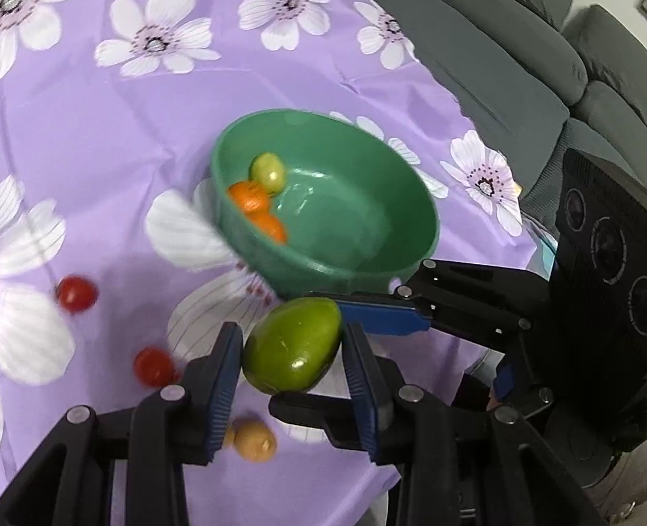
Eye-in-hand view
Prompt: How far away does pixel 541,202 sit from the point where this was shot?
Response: 70 centimeters

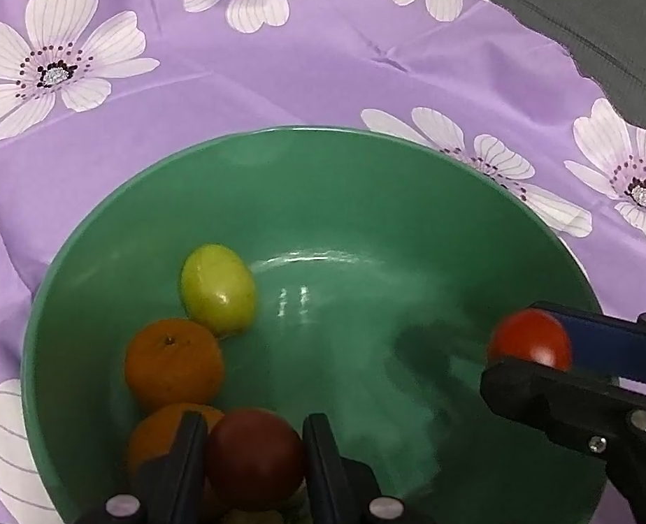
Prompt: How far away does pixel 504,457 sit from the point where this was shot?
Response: 16 centimeters

